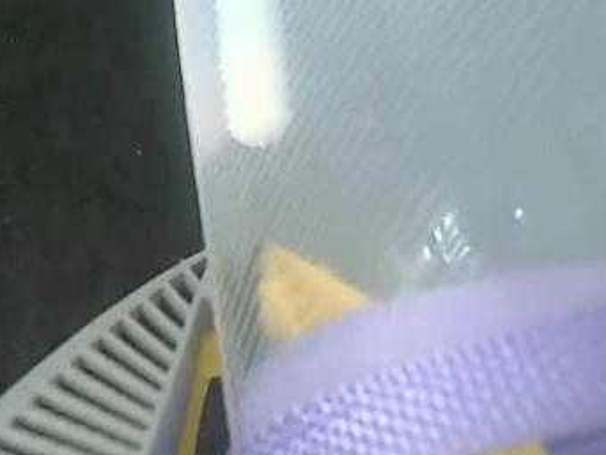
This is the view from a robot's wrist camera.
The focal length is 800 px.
[request] How far away from the viewer does the pouch @ (x=573, y=50) sit? Tell me briefly.
[reply] Looks like 17.6cm.
[request] How far do you reckon the pouch @ (x=573, y=50) is from point (x=445, y=30)? Tell me briefly.
[reply] Somewhere around 2.9cm.
[request] Is point (x=128, y=87) nearer to the point the photo was taken from than point (x=87, y=370)? Answer yes or no.
[reply] no
[request] In this picture, how far from the camera is point (x=528, y=108)? Tell me briefly.
[reply] 17.5cm, roughly.
[request] Give me the difference in range between point (x=6, y=353) and point (x=445, y=30), the first being farther. Tell me briefly.
[reply] 9.3cm, approximately.
[request] Looking at this photo, what's the depth of point (x=458, y=215)? Tell me briefly.
[reply] Close to 16.8cm.
